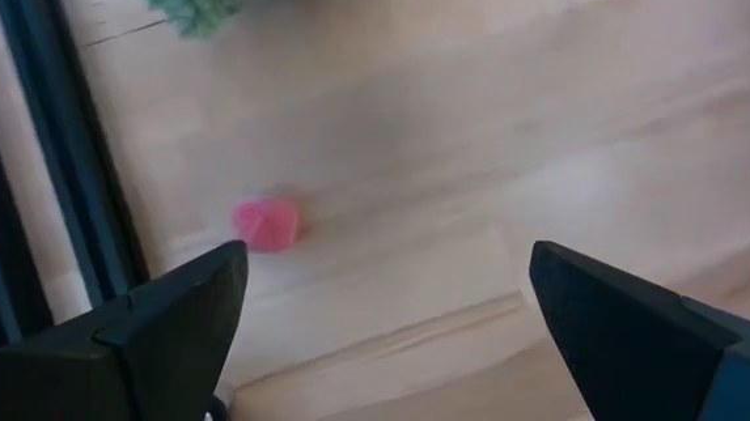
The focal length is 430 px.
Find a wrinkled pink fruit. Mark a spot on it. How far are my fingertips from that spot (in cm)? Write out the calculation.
Where the fingertips would meet: at (400, 263), depth ≈ 11.0 cm
Wrinkled pink fruit: at (266, 217), depth ≈ 19.1 cm
Ahead = object depth - fingertip depth = 19.1 - 11.0 = 8.1 cm
Right of the fingertips ≈ -5.3 cm
Down from the fingertips ≈ -0.6 cm
Total distance = √(ahead² + right² + down²) = √(8.1² + (-5.3)² + (-0.6)²) = 9.7 cm
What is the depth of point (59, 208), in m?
0.203
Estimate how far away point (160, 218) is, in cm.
20.7
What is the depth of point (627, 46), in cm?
20.5
